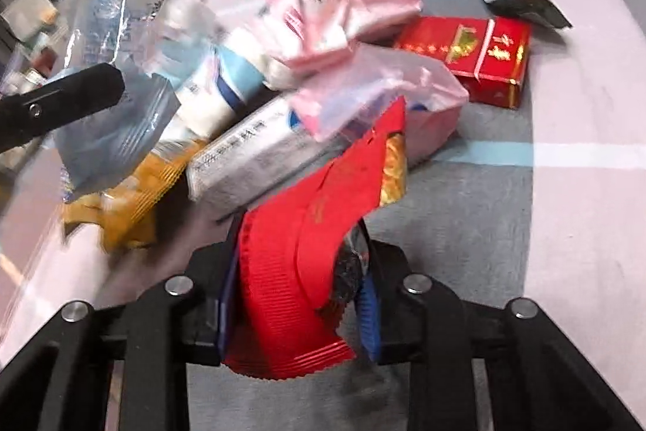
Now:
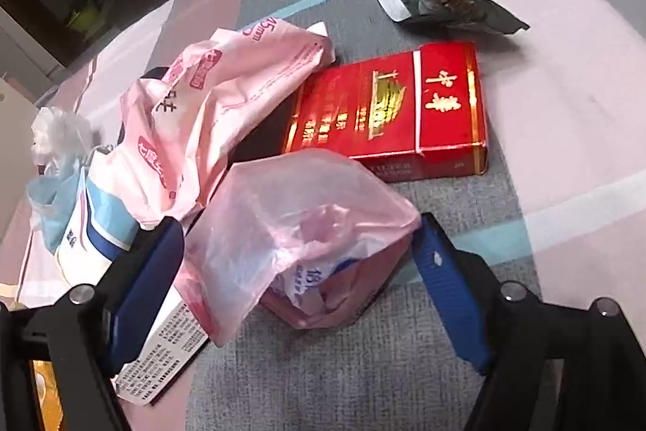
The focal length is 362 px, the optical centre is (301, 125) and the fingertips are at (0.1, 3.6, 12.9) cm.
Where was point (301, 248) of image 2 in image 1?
[400, 81]
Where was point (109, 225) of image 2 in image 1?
[237, 79]
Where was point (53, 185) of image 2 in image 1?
[179, 50]
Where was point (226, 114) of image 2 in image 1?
[358, 15]
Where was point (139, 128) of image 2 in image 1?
[291, 5]
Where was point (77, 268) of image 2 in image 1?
[198, 109]
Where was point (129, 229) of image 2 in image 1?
[253, 87]
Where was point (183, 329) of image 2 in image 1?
[274, 158]
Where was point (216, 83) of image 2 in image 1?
out of view
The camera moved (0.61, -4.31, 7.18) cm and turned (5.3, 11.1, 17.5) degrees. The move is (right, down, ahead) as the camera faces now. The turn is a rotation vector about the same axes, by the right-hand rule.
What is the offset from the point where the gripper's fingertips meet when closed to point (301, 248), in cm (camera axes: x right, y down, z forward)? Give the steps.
Match in image 1: (400, 81)
Lens distortion: small
Without the rotation = (400, 81) rotated by (-5.3, -11.1, -17.5) degrees = (316, 99)
Disparity in y = 99 − 248 = -149 px
Pixels from centre = 99 − 125 = -26 px
Depth = (focal length × move down − pixels from centre × move ahead) ÷ disparity = (362 × (-4.31) − (-26) × 7.18) ÷ (-149) = (-1560.22 − (-186.68)) ÷ (-149) = -1373.54 ÷ (-149) = 9.2 cm
Right of the camera ≈ 0.0 cm
Down from the camera ≈ 3.3 cm
Offset = (right, down, depth) − fingertips = (0.0, 3.3, 9.2) − (0.1, 3.6, 12.9) = (-0.1, -0.3, -3.7) cm
Is that point where the fingertips would close? maybe
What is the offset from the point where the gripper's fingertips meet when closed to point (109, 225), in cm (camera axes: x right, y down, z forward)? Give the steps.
Match in image 1: (237, 79)
Lens distortion: too large to triangulate
Depth ≈ 17.7 cm
Right of the camera ≈ -10.7 cm
Down from the camera ≈ 5.6 cm
Offset = (right, down, depth) − fingertips = (-10.7, 5.6, 17.7) − (0.1, 3.6, 12.9) = (-10.8, 2.0, 4.8) cm
Is that point where the fingertips would close? no
